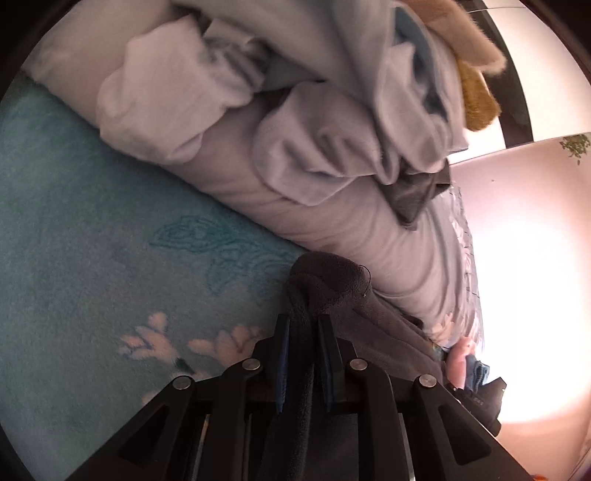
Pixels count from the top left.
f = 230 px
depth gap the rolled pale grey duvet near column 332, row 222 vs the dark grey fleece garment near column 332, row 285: 29 mm
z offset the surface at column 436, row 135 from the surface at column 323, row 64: 28 mm
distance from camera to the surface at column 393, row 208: 215 mm
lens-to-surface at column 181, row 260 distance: 114 mm
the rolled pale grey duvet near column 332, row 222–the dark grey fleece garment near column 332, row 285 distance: 52 mm
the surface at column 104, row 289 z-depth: 82 mm
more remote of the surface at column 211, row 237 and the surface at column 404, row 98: The surface at column 211, row 237
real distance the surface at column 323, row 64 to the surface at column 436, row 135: 84 mm
